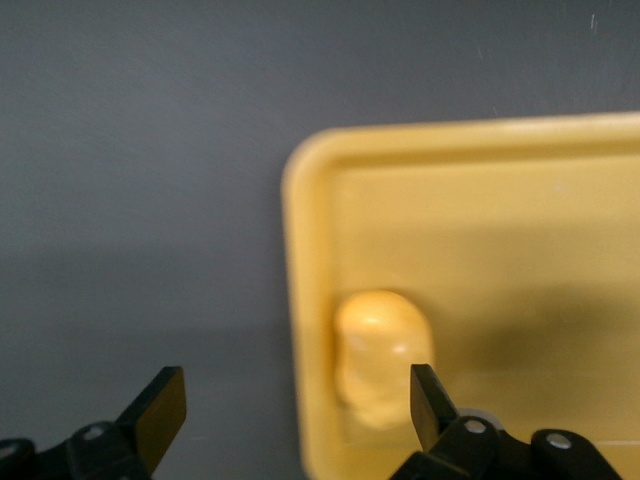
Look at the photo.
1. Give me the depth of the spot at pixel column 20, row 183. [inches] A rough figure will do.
11 inches
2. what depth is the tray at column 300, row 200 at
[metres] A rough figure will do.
0.25 metres
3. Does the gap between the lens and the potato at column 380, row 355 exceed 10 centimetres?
yes
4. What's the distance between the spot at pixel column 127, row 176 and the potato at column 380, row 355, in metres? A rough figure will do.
0.21 metres
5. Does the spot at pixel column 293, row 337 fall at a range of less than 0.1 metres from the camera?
no
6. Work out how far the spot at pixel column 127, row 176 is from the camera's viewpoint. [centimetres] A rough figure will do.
27 centimetres
